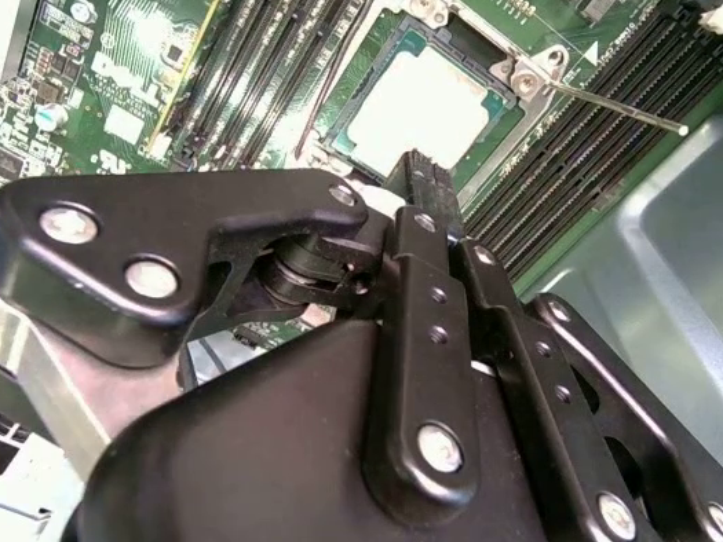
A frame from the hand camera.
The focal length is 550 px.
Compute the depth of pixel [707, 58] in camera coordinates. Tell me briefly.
It's 19.1 centimeters away.
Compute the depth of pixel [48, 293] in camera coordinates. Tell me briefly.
It's 6.7 centimeters away.
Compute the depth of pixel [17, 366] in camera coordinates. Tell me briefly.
It's 7.3 centimeters away.
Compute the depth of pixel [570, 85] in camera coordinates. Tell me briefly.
It's 20.3 centimeters away.
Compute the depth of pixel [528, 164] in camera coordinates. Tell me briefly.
It's 22.1 centimeters away.
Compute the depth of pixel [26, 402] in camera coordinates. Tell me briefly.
It's 7.6 centimeters away.
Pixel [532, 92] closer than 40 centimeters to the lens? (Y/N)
Y.
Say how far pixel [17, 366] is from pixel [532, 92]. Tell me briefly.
Close to 18.6 centimeters.
